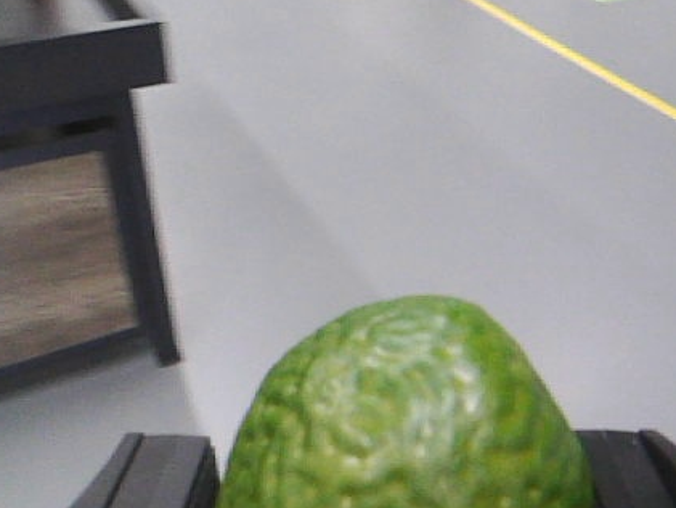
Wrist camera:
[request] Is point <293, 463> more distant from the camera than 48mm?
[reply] yes
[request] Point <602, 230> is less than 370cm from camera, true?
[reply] yes
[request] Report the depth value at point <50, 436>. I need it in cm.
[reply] 149.6cm
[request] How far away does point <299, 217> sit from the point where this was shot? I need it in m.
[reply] 2.096m
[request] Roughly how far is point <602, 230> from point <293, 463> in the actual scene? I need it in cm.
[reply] 205.5cm
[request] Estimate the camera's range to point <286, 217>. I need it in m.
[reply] 2.096m
